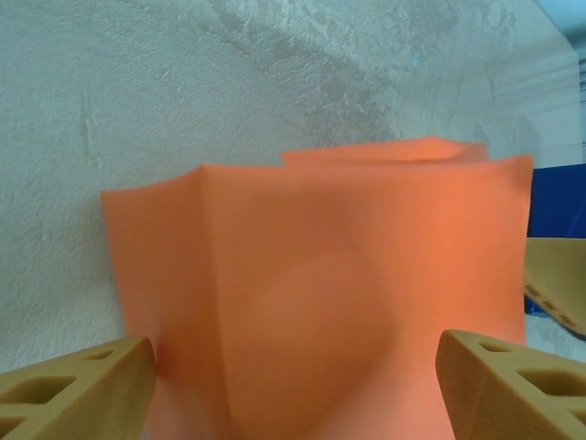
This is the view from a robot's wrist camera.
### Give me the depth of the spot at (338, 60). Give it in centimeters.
Around 19.5 centimeters.

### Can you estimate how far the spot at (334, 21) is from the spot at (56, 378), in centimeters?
20.0 centimeters

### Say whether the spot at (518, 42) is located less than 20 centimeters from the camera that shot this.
No

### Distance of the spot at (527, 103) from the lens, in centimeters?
It's roughly 39.7 centimeters from the lens.

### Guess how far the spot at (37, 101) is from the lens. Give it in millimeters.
Its depth is about 107 millimeters.

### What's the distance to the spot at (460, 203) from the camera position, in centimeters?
13.0 centimeters, roughly.

